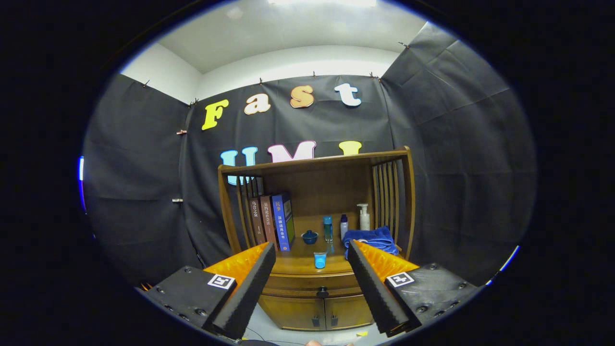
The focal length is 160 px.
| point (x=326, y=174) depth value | 74.4 cm |
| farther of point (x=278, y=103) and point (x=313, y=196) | point (x=278, y=103) |
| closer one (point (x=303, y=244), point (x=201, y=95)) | point (x=303, y=244) |
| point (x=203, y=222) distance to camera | 106.5 cm |
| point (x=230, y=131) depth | 106.6 cm |
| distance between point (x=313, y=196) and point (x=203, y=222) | 103.2 cm |
